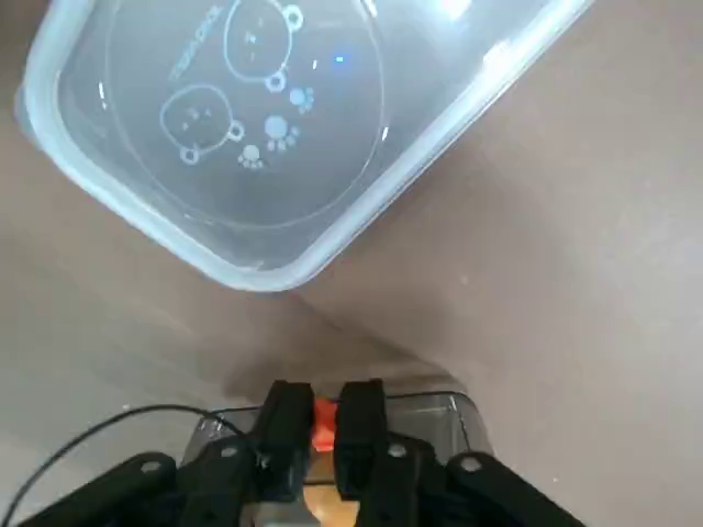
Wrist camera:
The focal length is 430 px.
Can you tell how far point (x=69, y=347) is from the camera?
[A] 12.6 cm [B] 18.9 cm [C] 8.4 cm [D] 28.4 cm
B

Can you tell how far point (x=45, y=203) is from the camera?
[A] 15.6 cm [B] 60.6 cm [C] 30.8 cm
A

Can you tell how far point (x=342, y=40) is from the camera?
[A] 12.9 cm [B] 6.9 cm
A

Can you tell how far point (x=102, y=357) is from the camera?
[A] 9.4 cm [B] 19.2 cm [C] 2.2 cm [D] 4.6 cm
B

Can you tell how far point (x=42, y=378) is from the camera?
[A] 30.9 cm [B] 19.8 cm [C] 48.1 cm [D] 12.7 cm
B

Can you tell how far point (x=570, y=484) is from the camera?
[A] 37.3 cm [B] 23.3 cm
B

